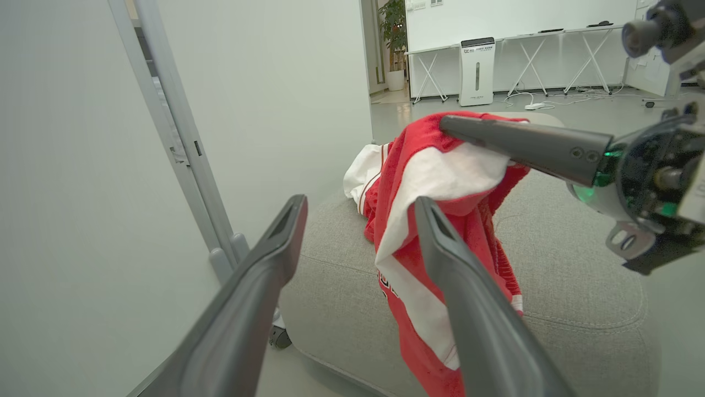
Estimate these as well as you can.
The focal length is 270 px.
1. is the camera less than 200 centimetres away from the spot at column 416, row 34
No.
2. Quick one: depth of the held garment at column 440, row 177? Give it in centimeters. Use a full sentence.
The estimated depth of the held garment at column 440, row 177 from the camera is 14.1 centimetres.
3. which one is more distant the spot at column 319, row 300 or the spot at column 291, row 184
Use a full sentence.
Measured from the camera, the farther of the spot at column 319, row 300 and the spot at column 291, row 184 is the spot at column 291, row 184.
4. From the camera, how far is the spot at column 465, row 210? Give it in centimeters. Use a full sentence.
The camera depth at the spot at column 465, row 210 is 14.5 centimetres.
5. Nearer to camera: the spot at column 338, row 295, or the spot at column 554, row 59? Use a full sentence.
Comparing how far the spot at column 338, row 295 and the spot at column 554, row 59 are from the camera, the nearer is the spot at column 338, row 295.
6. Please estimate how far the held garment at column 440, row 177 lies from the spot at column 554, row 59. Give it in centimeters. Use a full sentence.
The direct distance between the held garment at column 440, row 177 and the spot at column 554, row 59 works out to 376.5 centimetres.
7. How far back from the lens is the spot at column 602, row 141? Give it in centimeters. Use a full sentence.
The distance between the lens and the spot at column 602, row 141 is 11.7 centimetres.
